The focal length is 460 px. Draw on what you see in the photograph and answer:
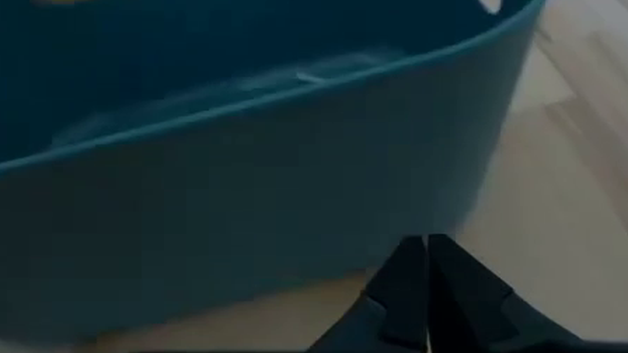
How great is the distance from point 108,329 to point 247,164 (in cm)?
12.4

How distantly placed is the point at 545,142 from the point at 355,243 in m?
0.128

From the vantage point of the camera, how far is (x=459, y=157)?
139 millimetres

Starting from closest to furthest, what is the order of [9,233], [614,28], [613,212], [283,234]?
[9,233] < [283,234] < [613,212] < [614,28]

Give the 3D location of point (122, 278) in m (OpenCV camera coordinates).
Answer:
(-0.064, 0.034, 0.162)

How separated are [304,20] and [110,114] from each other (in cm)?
13.8

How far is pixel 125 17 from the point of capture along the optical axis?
0.278 meters

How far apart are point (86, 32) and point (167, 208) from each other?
0.651ft

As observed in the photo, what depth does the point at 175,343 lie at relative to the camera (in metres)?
0.207

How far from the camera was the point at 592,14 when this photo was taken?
0.285 metres

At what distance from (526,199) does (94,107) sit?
263mm

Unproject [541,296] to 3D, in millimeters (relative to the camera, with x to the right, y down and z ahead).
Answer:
(95, 50, 179)

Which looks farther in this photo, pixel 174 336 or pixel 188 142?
pixel 174 336

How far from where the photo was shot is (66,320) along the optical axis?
18.3 centimetres

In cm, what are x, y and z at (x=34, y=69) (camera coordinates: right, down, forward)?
(-15.6, -6.1, 27.6)

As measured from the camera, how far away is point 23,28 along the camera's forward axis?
0.268 m

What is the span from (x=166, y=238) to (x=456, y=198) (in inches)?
3.89

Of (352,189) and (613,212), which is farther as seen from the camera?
(613,212)

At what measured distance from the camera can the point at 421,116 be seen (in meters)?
0.119

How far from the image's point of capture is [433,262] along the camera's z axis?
0.281ft

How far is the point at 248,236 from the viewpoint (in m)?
0.154

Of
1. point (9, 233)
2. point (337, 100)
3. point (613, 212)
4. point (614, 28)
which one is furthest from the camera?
point (614, 28)

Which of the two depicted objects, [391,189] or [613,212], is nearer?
[391,189]
